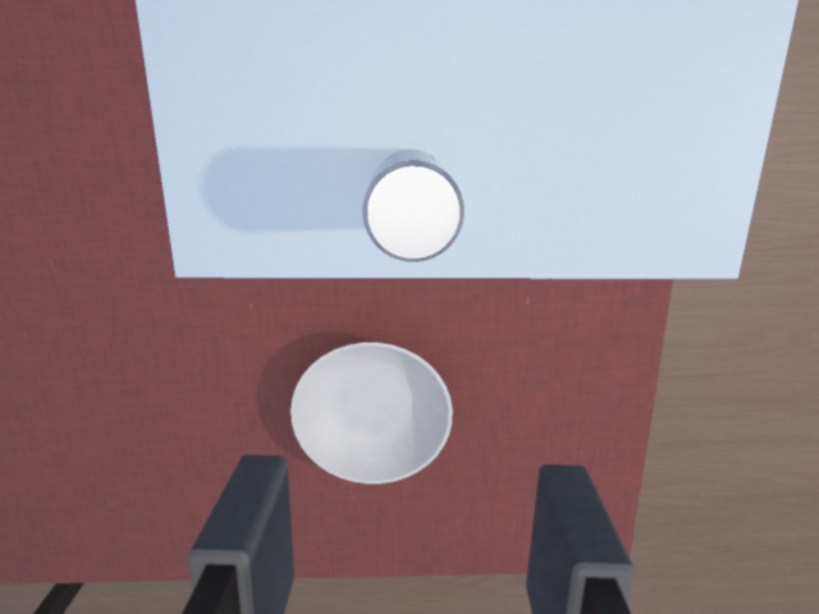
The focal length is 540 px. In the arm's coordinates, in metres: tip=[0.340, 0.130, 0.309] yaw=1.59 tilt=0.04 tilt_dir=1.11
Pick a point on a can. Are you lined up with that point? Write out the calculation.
Can: pixel (412, 207)
Where the gripper would land: (405, 215)
Gap right in the picture ~ 0.005 m
Gap up in the picture ~ 0.005 m
Picture right, in the arm's axes = (cos(yaw), sin(yaw)) = (cos(1.59), sin(1.59)) = (-0.019, 1.000)
Picture up, in the arm's axes = (-sin(yaw), cos(yaw)) = (-1.000, -0.019)
Move = gap right * picture right + gap up * picture up = 0.005 * (-0.019, 1.000) + 0.005 * (-1.000, -0.019) = (-0.005, 0.005) m
Goal = tip + move = (0.340, 0.130) + (-0.005, 0.005) = (0.335, 0.135) m
Distance to move = sqrt((-0.005)**2 + 0.005**2) = 0.007 m
Lined up (within 0.02 m)? 0.007 < 0.02, so yes
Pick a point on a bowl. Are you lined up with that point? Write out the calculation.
Bowl: pixel (371, 412)
Where the gripper would land: (405, 215)
Gap right in the picture ~ -0.028 m
Gap up in the picture ~ -0.213 m
Picture right, in the arm's axes = (cos(yaw), sin(yaw)) = (cos(1.59), sin(1.59)) = (-0.019, 1.000)
Picture up, in the arm's axes = (-sin(yaw), cos(yaw)) = (-1.000, -0.019)
Move = gap right * picture right + gap up * picture up = -0.028 * (-0.019, 1.000) + (-0.213) * (-1.000, -0.019) = (0.214, -0.024) m
Goal = tip + move = (0.340, 0.130) + (0.214, -0.024) = (0.554, 0.106) m
Distance to move = sqrt(0.214**2 + (-0.024)**2) = 0.215 m
Lined up (within 0.02 m)? 0.215 >= 0.02, so no
